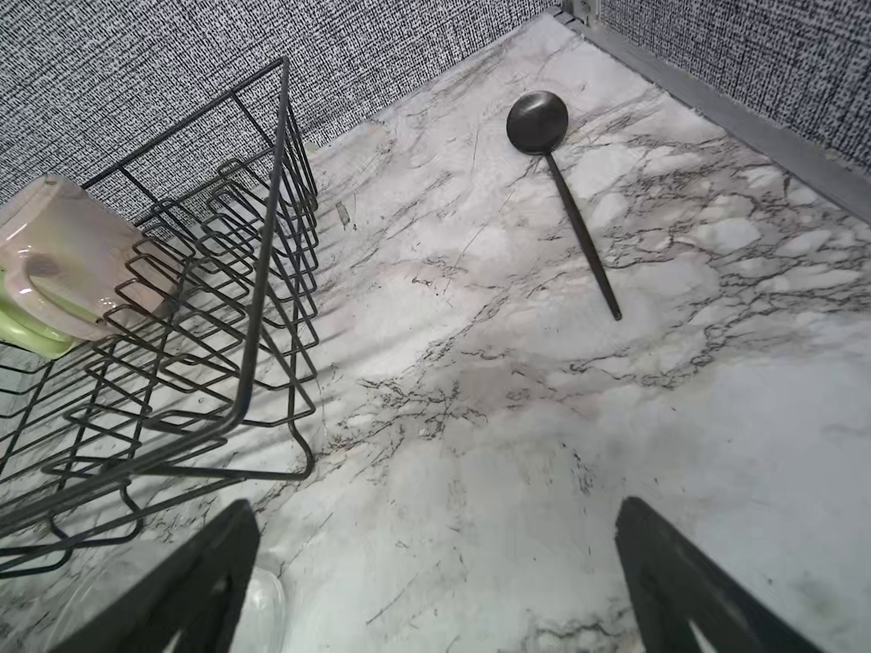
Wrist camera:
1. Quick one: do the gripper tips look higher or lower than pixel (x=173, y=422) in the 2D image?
In the 2D image, the gripper tips appear lower than pixel (x=173, y=422).
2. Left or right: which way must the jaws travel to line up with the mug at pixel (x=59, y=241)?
Going by the photo, left.
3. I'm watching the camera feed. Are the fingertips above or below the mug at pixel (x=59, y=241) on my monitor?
The fingertips appear below the mug at pixel (x=59, y=241) in the camera image.
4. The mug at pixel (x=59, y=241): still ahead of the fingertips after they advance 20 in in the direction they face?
no
